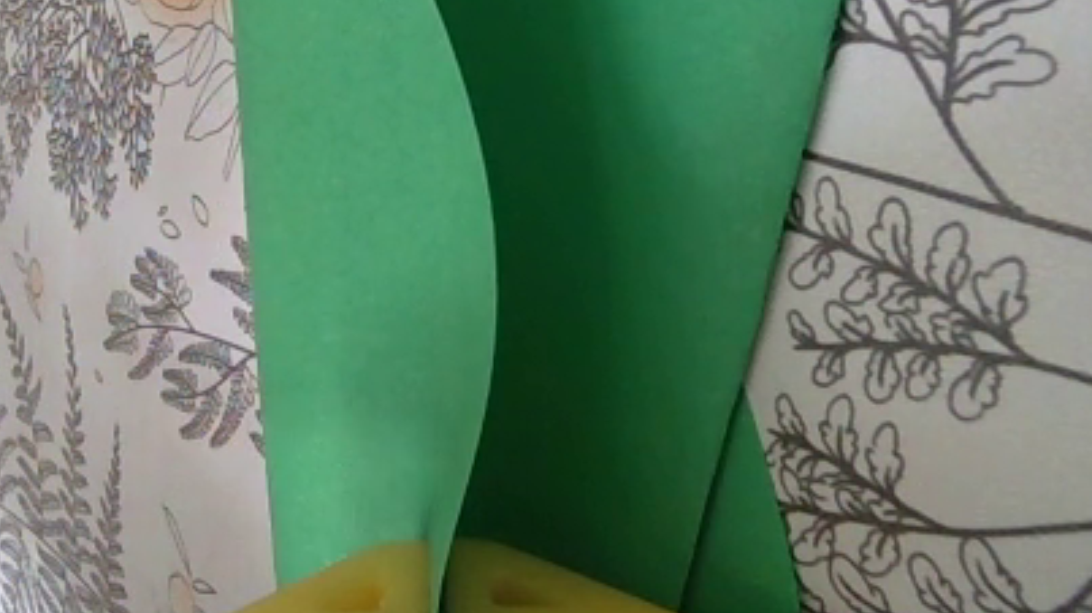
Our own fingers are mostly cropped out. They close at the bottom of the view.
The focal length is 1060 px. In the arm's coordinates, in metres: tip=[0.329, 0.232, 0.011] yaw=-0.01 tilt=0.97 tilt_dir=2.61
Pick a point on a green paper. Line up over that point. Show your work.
Green paper: pixel (359, 145)
Where the gripper would land: (501, 574)
Offset right in the image ≈ -0.007 m
Offset up in the image ≈ 0.040 m
Image right, in the arm's axes = (cos(yaw), sin(yaw)) = (cos(-0.01), sin(-0.01)) = (1.000, -0.010)
Image up, in the arm's axes = (-sin(yaw), cos(yaw)) = (0.010, 1.000)
Move = offset right · image right + offset up · image up = -0.007 · (1.000, -0.010) + 0.040 · (0.010, 1.000) = (-0.007, 0.040) m
New position = tip + move = (0.329, 0.232) + (-0.007, 0.040) = (0.322, 0.272) m
Distance to move = √((-0.007)² + 0.040²) = 0.041 m
Lined up already (within 0.02 m)? 0.041 ≥ 0.02, so no
